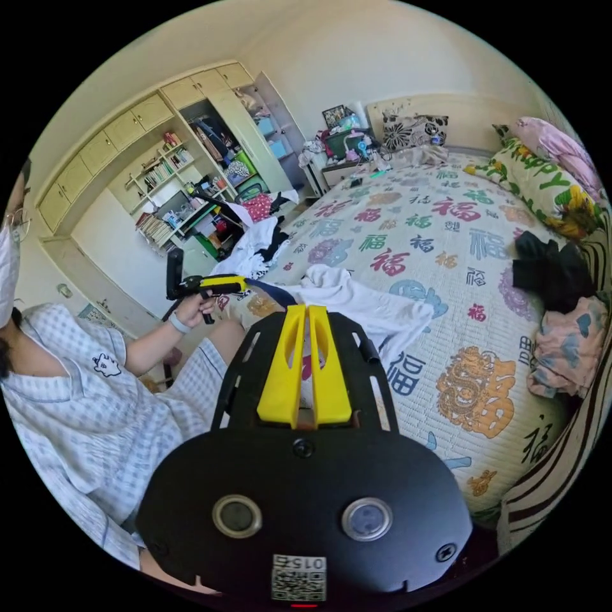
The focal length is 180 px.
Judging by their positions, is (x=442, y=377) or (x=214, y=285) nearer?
(x=442, y=377)

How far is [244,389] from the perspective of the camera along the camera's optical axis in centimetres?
6.7

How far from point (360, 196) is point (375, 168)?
55.9 cm

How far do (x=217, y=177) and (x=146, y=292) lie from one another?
1865mm

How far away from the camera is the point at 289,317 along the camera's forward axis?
10.7 centimetres

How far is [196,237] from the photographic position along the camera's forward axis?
194.9 centimetres

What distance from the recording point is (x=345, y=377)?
0.071 m

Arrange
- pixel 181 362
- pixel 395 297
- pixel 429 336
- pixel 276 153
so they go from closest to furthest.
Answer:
pixel 429 336 < pixel 395 297 < pixel 181 362 < pixel 276 153

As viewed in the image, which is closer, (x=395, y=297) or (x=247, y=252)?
(x=395, y=297)

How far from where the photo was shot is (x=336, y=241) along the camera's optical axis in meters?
0.683

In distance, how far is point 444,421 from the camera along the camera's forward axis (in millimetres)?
223

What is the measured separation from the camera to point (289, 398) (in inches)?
2.55

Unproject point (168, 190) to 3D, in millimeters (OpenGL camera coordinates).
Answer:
(-1839, 1625, -1690)

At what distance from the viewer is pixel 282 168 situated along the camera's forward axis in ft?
6.962

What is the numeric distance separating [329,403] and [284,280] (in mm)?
644

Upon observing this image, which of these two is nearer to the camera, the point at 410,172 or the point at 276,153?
the point at 410,172

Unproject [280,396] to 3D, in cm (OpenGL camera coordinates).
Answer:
(-0.9, -3.3, -6.5)

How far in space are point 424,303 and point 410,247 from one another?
8.90 inches

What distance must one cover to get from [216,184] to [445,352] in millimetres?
2639

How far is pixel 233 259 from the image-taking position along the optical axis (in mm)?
732

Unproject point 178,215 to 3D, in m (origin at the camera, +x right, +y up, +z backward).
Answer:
(-1.575, 1.201, -1.744)

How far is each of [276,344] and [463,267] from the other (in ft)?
1.783

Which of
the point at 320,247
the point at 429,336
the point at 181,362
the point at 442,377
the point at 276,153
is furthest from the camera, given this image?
the point at 276,153
